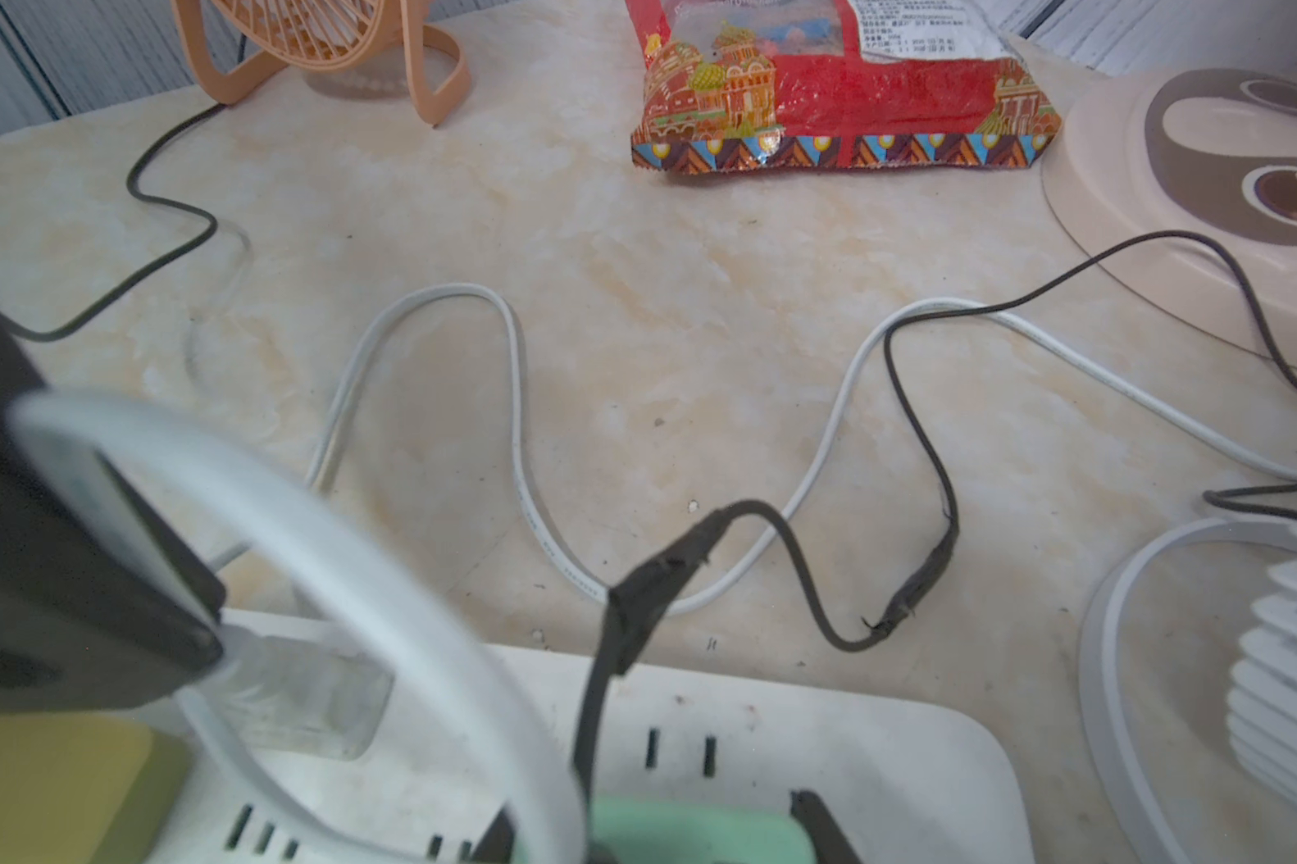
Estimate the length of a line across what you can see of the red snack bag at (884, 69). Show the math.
Actual size ~ 18.0 cm
Edges: (647, 69), (1025, 69)
Apparent size = 1025 - 647 = 378 px
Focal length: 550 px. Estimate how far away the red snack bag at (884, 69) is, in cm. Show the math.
Depth = focal length * actual size / apparent size = 550 * 18.0 / 378 = 26.2 cm
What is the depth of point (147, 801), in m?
0.114
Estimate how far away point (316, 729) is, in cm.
11.5
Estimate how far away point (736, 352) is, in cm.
21.5
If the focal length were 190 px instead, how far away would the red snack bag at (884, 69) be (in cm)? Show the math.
Depth = focal length * actual size / apparent size = 190 * 18.0 / 378 = 9.0 cm
